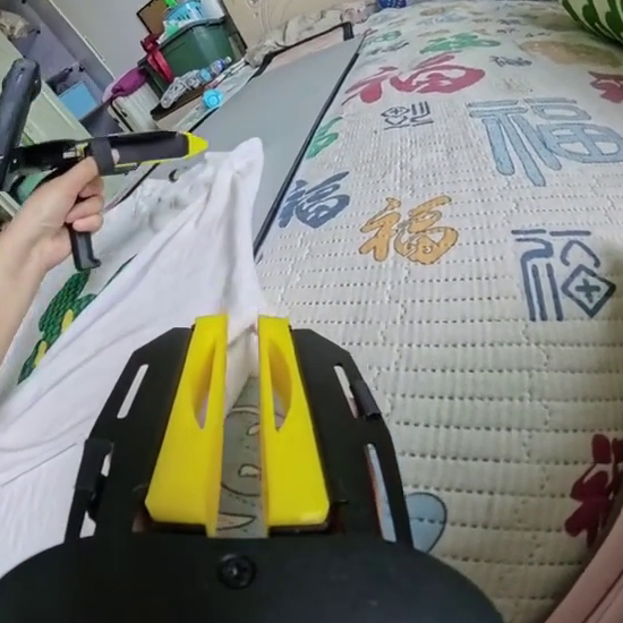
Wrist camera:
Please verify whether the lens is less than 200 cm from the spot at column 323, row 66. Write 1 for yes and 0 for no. 1
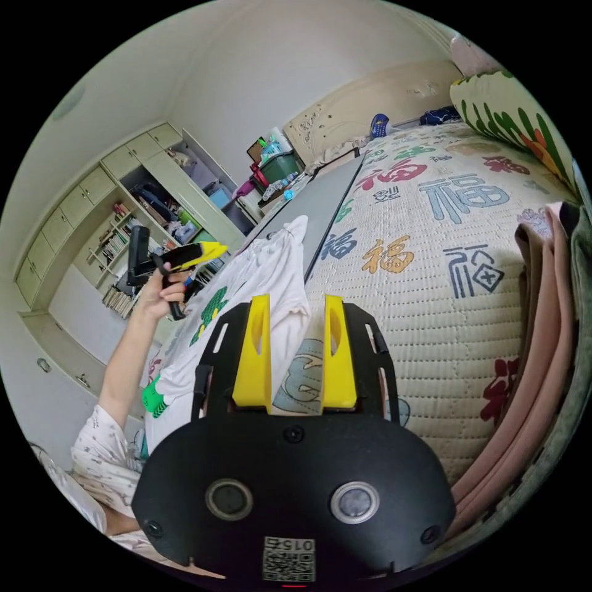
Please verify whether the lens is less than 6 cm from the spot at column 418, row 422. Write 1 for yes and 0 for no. 0
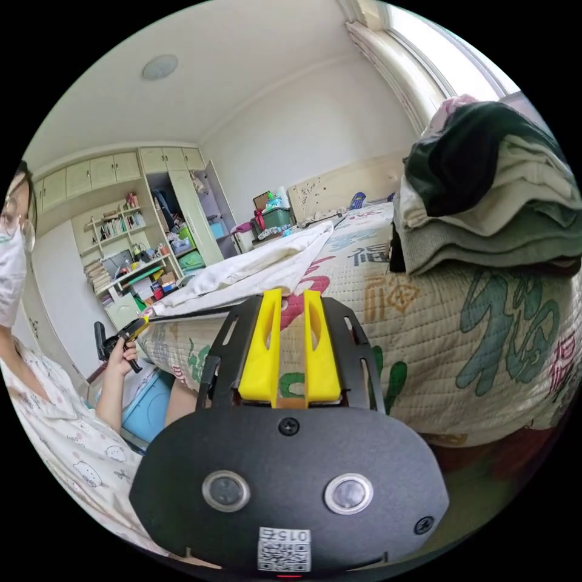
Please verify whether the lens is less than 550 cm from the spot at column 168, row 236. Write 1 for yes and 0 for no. 1
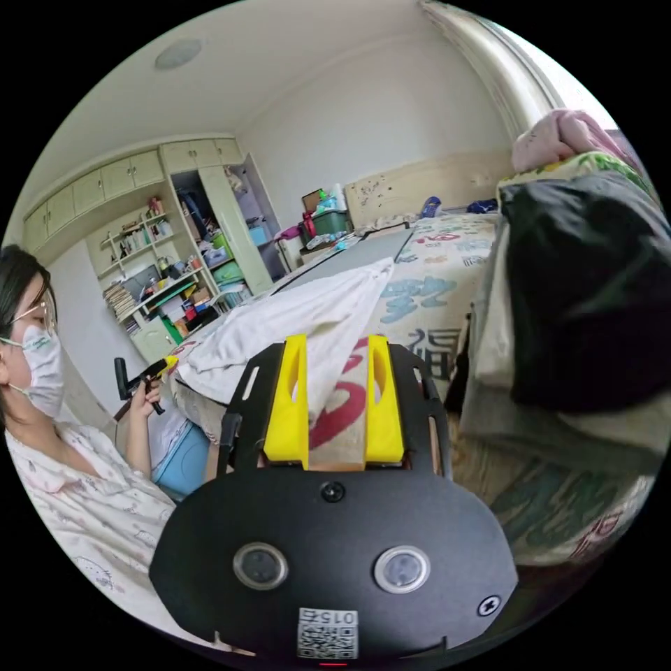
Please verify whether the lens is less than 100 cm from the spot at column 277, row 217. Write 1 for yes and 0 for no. 0
